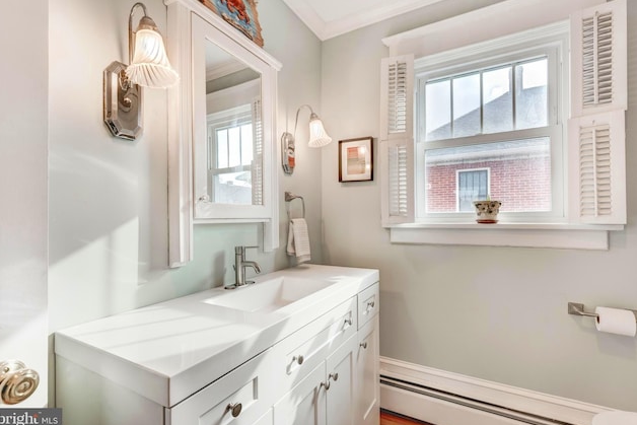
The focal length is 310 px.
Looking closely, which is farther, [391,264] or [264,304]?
[391,264]

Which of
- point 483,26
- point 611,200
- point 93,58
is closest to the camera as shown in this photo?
point 93,58

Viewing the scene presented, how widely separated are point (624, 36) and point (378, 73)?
114 centimetres

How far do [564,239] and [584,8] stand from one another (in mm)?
1086

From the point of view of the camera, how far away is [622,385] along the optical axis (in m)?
1.40

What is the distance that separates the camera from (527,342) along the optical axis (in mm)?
1586

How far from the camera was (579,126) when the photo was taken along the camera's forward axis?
4.68ft

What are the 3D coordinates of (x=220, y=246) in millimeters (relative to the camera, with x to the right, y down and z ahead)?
(-441, 155, 1373)

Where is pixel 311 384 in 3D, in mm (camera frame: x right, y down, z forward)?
(-24, 611, 1080)

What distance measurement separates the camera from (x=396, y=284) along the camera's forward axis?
192cm

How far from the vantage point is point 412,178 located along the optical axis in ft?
5.94

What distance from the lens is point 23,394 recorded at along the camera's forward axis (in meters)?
0.52

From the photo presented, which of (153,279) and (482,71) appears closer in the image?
(153,279)

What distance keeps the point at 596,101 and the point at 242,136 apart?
162cm

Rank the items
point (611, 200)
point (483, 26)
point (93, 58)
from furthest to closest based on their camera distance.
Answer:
point (483, 26) > point (611, 200) > point (93, 58)

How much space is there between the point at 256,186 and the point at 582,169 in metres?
1.54

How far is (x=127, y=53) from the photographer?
1016 millimetres

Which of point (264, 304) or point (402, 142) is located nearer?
point (264, 304)

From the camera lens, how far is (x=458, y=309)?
174 centimetres

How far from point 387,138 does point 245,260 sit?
1.10 metres

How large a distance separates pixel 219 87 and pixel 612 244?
1914 millimetres

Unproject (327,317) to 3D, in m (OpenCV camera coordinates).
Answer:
(0.03, 0.41, 1.18)

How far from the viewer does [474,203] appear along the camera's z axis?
1709 mm
